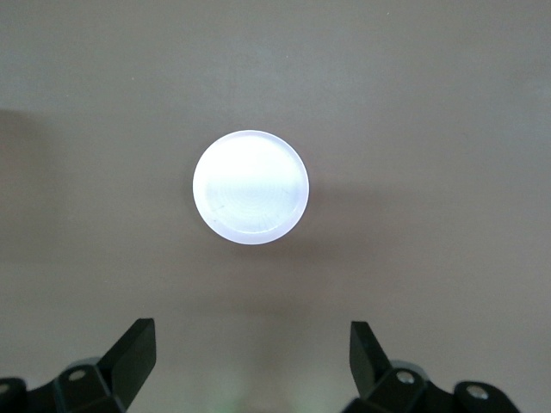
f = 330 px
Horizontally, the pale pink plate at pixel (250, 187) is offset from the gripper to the left.
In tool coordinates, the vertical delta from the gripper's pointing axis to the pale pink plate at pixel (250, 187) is 5 cm up.
